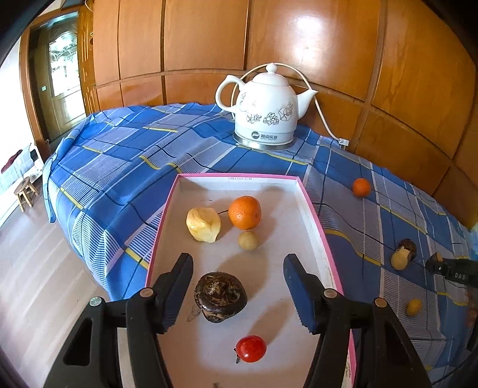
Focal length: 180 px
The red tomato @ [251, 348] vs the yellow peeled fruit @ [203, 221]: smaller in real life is the red tomato.
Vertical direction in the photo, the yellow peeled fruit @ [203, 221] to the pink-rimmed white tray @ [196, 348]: down.
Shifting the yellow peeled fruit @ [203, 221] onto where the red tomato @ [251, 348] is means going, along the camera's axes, 5 cm to the right, 10 cm down and 8 cm back.
